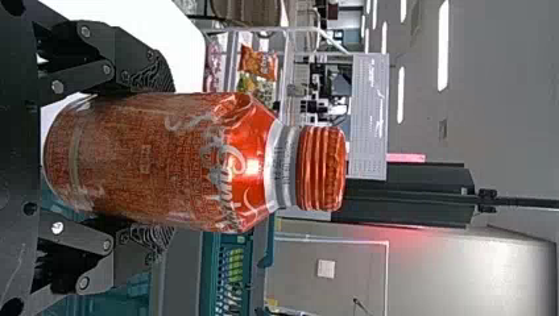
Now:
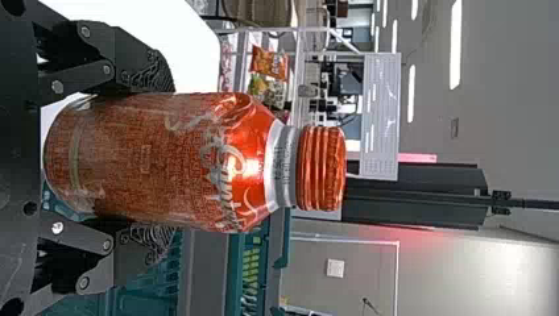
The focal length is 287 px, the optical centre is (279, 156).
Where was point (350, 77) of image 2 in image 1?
[340, 78]
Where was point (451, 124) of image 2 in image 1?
[439, 125]
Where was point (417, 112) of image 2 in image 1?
[406, 113]
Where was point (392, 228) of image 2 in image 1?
[381, 228]
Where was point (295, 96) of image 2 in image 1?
[284, 96]
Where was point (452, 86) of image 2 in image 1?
[440, 88]
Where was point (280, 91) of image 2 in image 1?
[269, 91]
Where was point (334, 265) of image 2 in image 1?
[324, 265]
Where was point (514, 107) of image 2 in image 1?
[500, 108]
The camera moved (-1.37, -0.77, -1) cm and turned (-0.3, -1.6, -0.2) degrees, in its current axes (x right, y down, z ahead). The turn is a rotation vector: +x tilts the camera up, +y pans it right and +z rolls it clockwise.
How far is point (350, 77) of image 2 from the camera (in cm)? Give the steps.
Match in image 1: (340, 78)
Lens distortion: small
With the camera's turn undone = (340, 78) rotated by (0.3, 1.6, 0.2) degrees = (349, 76)
Parallax in x = 349 - 350 = -1 px, too small to triangulate
Depth by eye: about 860.4 cm
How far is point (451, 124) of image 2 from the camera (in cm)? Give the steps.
Match in image 1: (439, 125)
Lens distortion: small
With the camera's turn undone = (439, 125) rotated by (0.3, 1.6, 0.2) degrees = (450, 124)
Parallax in x = 450 - 451 = -1 px, too small to triangulate
Depth by eye: about 398.4 cm
